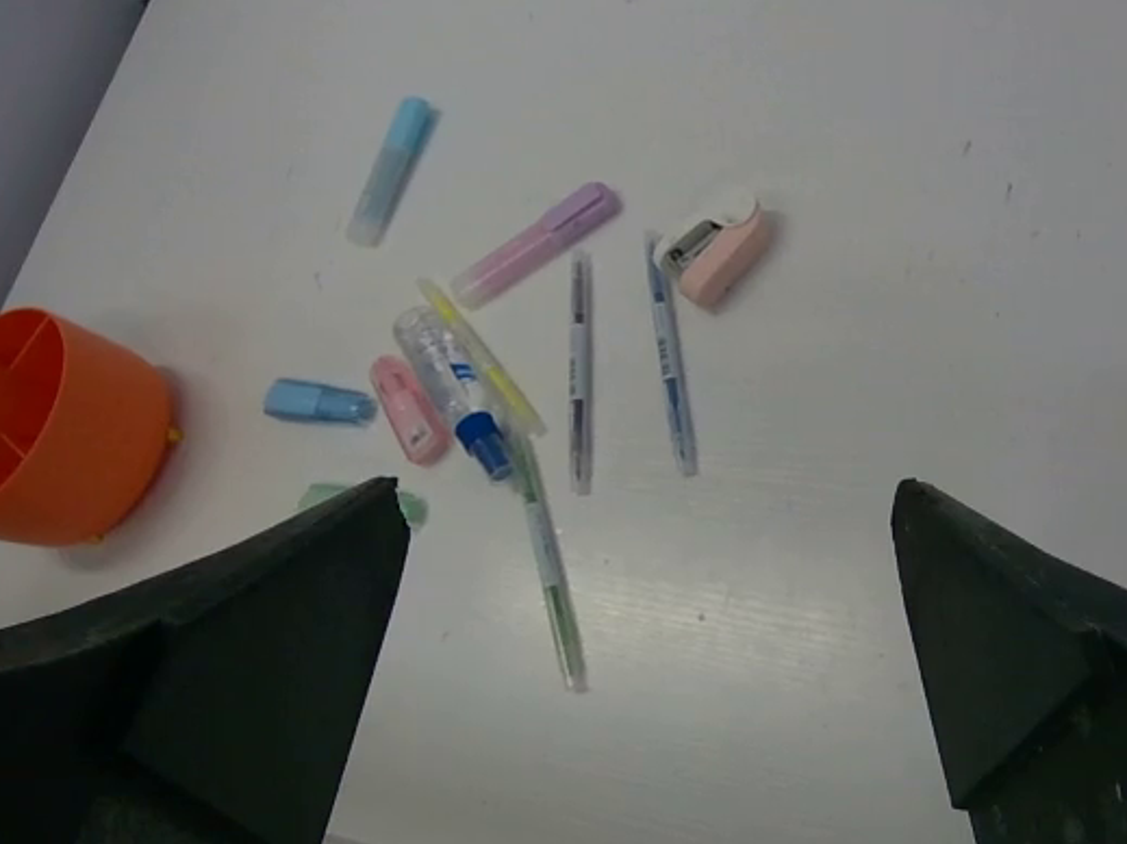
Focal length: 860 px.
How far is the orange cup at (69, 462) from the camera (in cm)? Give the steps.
Physical size ≈ 14.4 cm
Endpoints: (69, 322), (69, 543)
Size in pixels = 543 - 322 = 221 px
Depth = focal length * physical size / size in pixels = 860 * 14.4 / 221 = 56.0 cm
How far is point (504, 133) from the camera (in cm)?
59.1
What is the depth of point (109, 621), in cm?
8.4
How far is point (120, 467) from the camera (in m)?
0.546
